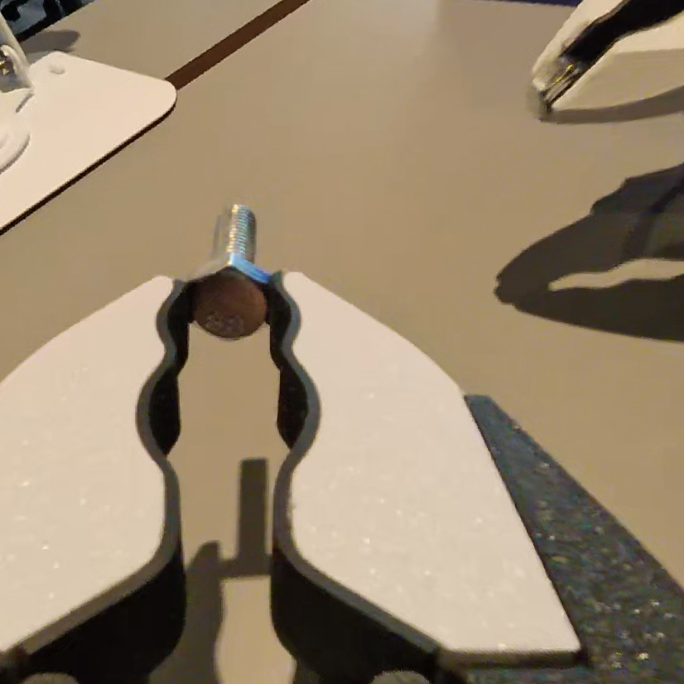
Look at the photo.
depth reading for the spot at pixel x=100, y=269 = 27.8 cm
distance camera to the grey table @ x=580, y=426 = 21.1 cm
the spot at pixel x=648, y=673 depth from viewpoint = 6.8 cm
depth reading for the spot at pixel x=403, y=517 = 8.0 cm
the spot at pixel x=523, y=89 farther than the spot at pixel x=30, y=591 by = 27.6 cm
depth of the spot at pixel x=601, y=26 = 20.1 cm
